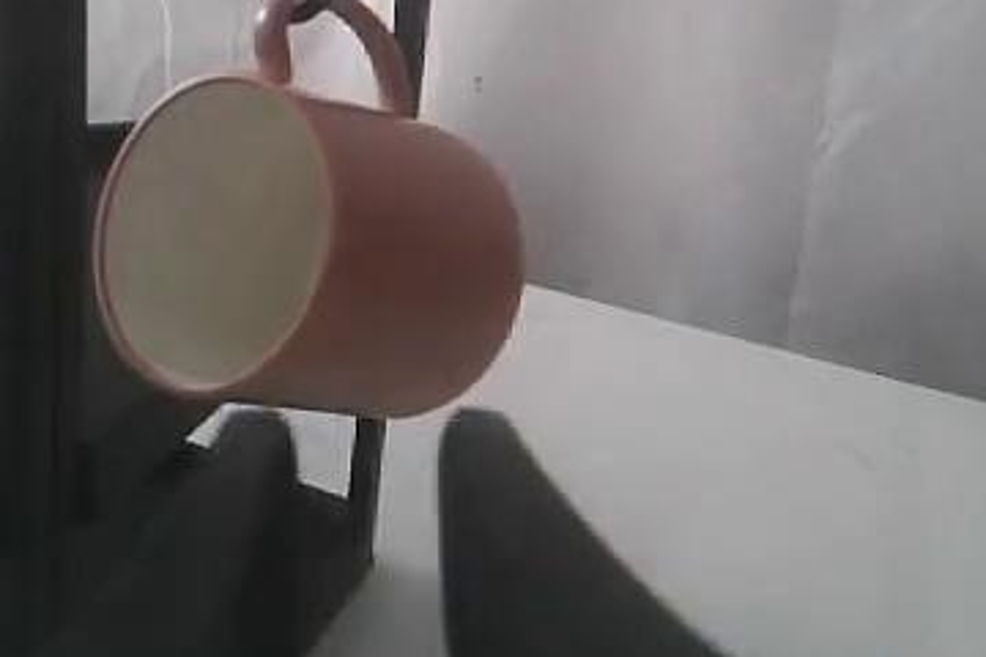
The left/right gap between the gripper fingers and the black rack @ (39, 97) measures six centimetres left.
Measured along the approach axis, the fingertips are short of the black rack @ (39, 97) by eighteen centimetres.
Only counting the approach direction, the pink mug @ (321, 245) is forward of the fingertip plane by nineteen centimetres.
